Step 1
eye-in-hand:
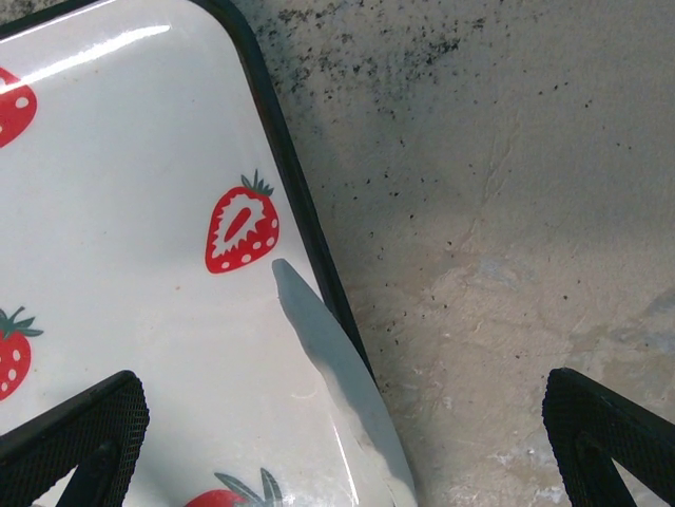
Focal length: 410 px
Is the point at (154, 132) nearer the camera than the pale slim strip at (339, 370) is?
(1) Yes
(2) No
2
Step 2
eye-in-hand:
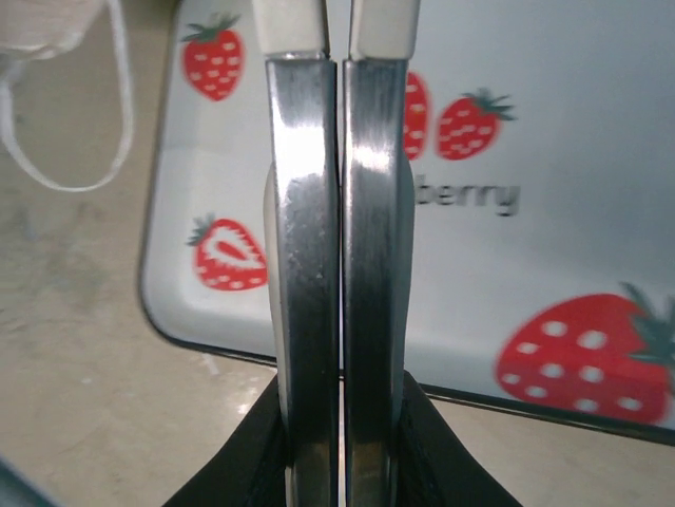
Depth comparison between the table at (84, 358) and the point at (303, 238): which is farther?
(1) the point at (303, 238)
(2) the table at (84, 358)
2
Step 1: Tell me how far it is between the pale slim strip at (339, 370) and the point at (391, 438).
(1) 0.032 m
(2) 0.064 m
1
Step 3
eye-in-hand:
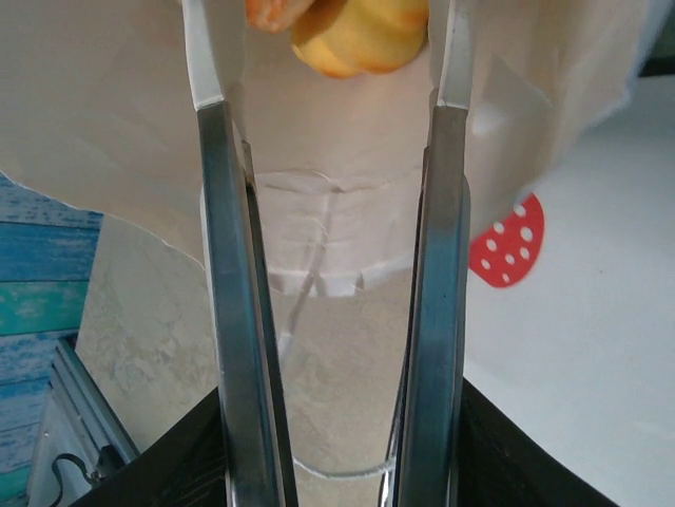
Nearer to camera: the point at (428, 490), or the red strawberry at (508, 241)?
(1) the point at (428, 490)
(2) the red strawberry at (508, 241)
1
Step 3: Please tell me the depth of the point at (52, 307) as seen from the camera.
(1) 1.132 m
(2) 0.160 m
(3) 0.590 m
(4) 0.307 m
3
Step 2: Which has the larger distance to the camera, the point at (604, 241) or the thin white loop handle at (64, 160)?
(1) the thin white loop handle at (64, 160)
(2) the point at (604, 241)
1
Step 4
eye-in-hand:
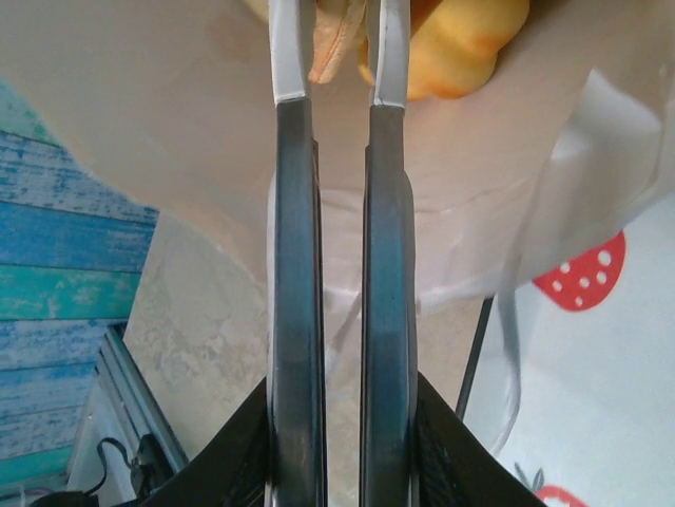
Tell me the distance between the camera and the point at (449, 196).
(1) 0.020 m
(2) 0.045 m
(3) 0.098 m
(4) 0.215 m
4
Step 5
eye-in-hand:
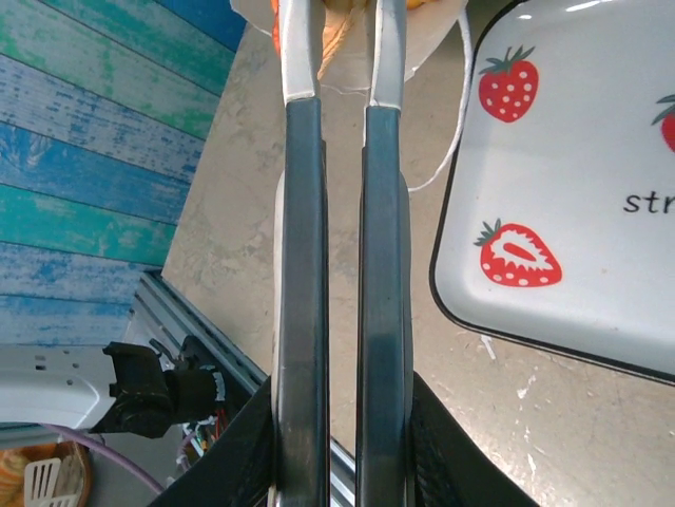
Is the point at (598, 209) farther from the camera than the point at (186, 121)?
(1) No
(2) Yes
1
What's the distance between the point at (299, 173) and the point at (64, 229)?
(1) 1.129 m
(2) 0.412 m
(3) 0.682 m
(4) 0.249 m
3
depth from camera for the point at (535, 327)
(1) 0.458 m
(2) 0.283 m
2
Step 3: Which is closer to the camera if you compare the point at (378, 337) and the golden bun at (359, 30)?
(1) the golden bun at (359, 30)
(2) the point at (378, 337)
1
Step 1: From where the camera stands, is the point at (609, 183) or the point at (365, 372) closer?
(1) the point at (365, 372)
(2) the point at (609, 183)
1
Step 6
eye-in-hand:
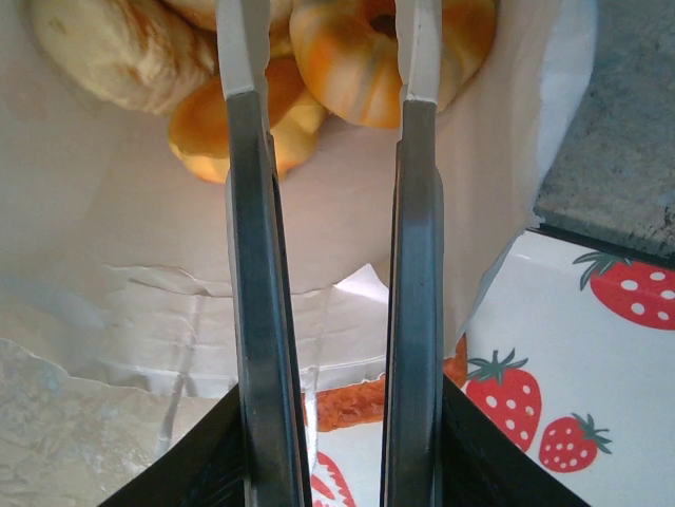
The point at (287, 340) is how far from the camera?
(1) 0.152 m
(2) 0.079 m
2
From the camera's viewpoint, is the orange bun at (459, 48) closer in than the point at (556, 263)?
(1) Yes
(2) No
1
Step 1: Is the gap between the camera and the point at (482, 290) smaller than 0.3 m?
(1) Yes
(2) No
1
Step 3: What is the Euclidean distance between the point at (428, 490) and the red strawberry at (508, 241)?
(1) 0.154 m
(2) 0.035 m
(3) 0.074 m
1
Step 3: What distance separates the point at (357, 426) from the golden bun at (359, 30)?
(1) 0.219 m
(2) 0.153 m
1
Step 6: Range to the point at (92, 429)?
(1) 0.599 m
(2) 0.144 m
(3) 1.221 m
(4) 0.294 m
4
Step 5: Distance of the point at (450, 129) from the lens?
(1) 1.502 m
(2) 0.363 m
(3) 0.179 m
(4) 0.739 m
2
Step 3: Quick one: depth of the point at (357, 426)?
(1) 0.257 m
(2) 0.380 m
1
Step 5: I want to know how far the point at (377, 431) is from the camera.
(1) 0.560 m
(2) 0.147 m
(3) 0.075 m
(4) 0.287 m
3
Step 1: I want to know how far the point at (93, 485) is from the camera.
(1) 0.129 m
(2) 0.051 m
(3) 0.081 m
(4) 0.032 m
3
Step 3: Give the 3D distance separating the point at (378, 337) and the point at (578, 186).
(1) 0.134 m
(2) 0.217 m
1
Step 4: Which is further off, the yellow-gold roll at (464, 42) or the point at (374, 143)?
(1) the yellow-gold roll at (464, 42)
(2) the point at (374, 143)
1
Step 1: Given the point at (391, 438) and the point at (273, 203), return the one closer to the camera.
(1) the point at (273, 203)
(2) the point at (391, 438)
2
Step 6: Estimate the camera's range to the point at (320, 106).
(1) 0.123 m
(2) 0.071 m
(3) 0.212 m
3
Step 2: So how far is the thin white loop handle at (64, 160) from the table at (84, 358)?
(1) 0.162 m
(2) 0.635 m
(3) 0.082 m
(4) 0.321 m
1
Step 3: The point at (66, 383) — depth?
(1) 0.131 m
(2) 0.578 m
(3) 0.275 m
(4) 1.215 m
2
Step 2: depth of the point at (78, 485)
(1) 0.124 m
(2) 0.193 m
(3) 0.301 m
3
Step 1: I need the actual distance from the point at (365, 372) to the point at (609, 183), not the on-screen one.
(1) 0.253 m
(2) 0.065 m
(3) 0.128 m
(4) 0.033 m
3
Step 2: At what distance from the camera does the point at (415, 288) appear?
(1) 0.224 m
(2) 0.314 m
1
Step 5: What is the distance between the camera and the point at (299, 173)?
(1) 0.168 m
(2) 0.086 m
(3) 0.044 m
2
